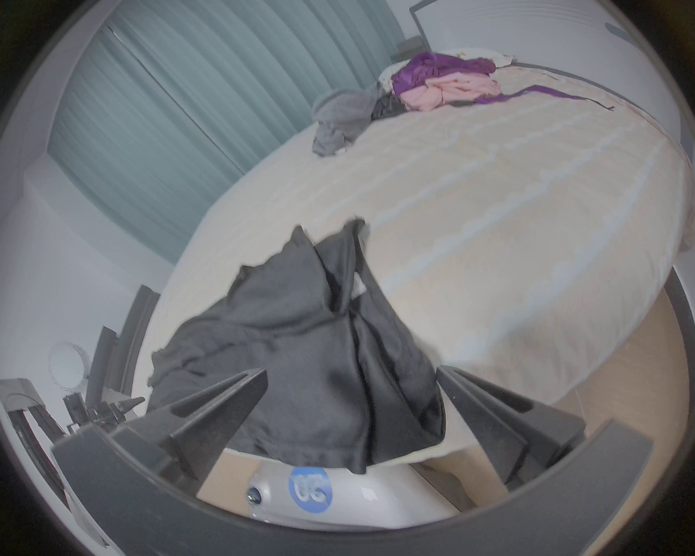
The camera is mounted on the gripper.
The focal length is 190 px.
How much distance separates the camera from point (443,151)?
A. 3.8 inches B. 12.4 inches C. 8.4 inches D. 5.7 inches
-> C. 8.4 inches
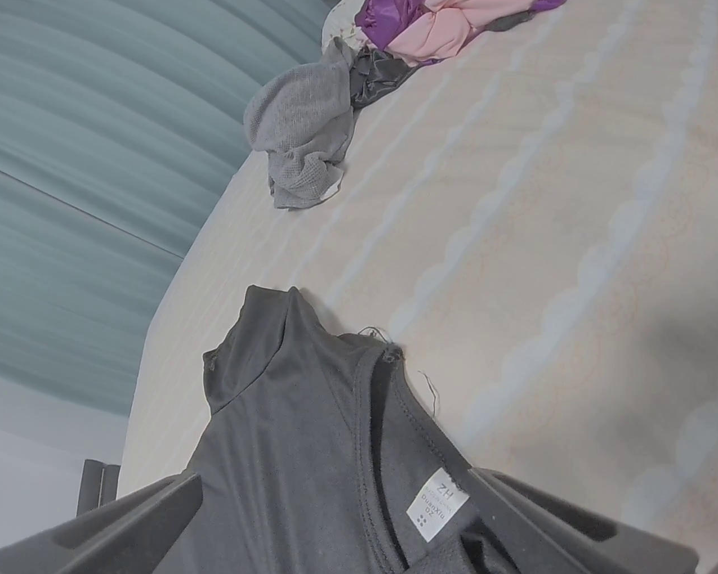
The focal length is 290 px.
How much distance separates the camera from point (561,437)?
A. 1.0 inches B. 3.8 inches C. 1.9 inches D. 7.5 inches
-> B. 3.8 inches
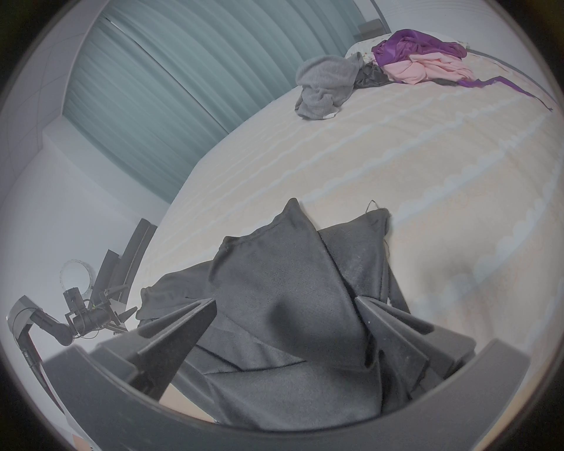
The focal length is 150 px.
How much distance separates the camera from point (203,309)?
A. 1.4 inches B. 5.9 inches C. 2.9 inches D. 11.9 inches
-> C. 2.9 inches
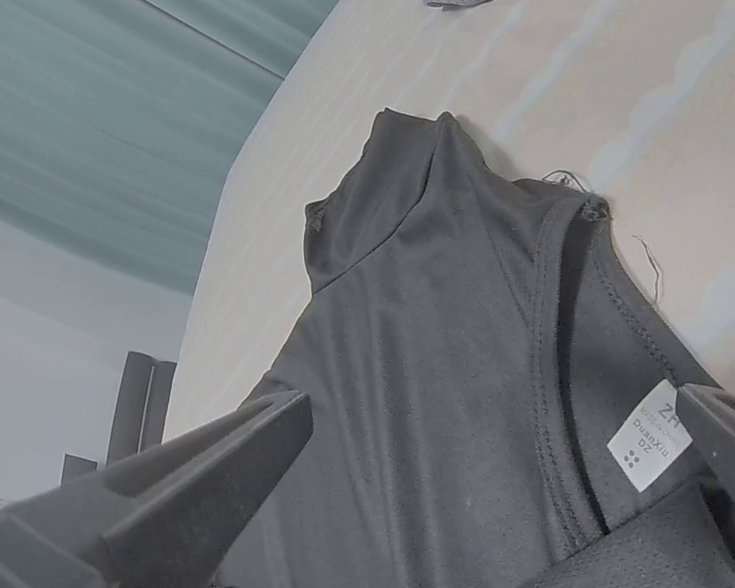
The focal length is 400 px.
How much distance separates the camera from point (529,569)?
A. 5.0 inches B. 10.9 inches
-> A. 5.0 inches
